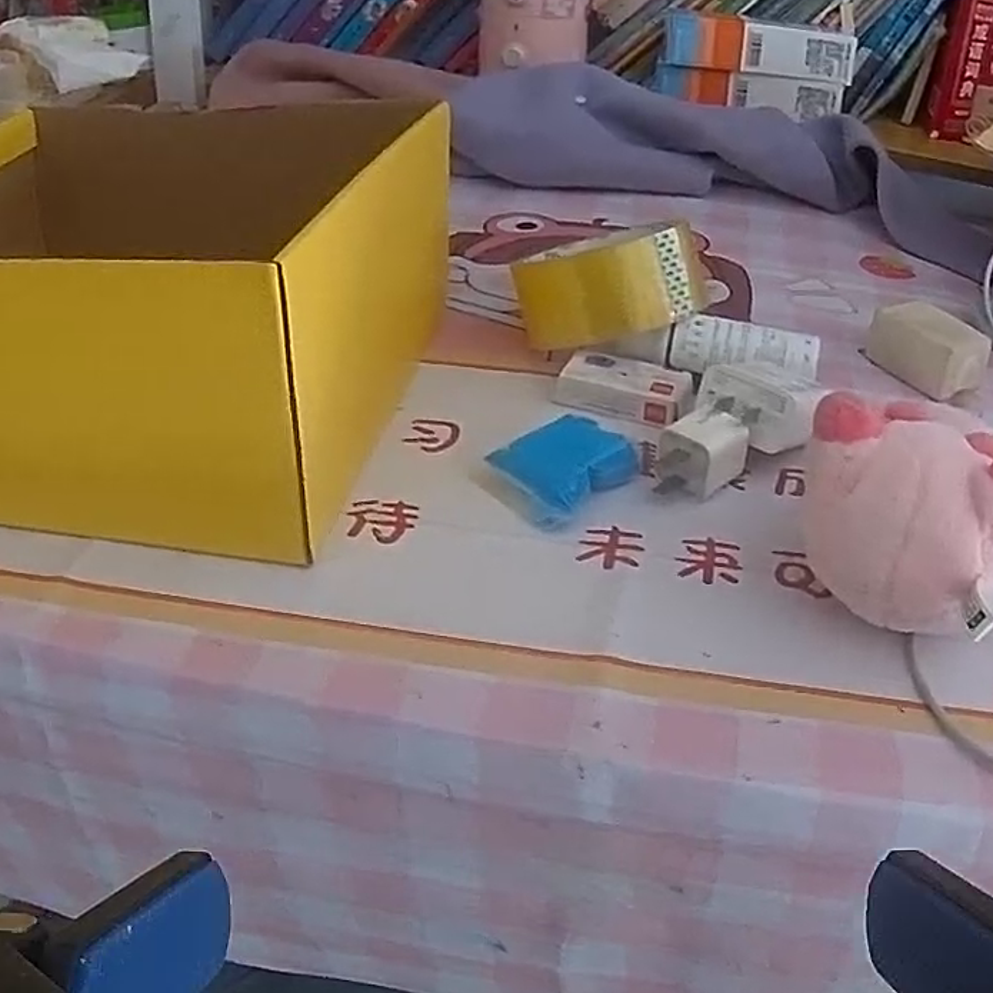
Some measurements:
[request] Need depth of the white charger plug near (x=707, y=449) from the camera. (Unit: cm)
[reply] 41.0 cm
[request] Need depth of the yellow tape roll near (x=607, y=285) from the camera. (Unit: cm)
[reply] 46.5 cm
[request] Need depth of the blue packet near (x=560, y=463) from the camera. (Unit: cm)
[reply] 41.1 cm
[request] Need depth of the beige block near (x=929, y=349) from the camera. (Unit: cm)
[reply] 49.9 cm
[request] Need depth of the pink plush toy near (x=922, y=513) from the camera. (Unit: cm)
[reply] 32.5 cm
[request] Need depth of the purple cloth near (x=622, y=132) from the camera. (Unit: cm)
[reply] 70.2 cm
